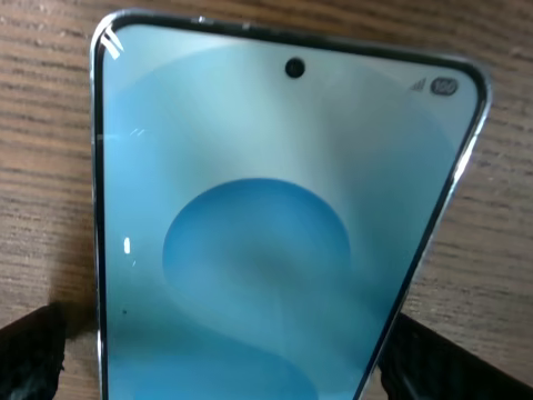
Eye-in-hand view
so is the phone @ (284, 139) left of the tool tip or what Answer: No.
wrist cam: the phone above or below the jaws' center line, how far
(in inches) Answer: 2.1 inches up.
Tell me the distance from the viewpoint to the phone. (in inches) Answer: 2.6 inches.
